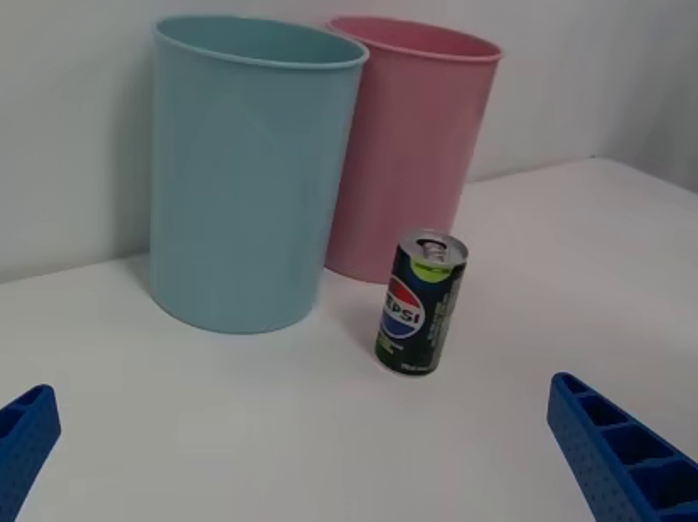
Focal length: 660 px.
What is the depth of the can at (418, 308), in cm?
49.7
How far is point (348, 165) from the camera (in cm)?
58.7
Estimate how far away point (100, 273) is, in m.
0.571
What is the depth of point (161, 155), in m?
0.486
